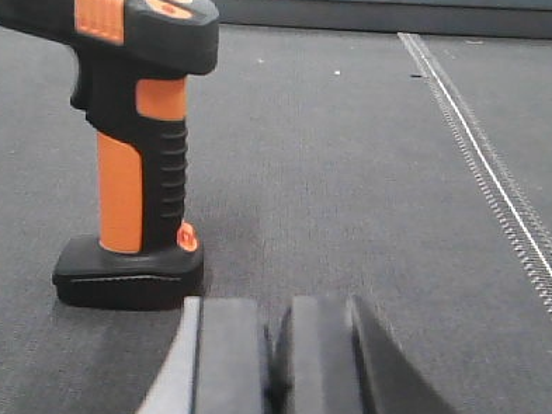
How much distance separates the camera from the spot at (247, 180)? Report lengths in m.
0.520

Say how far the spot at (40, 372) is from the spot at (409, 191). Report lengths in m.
0.294

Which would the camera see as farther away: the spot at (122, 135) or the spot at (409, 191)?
spot at (409, 191)

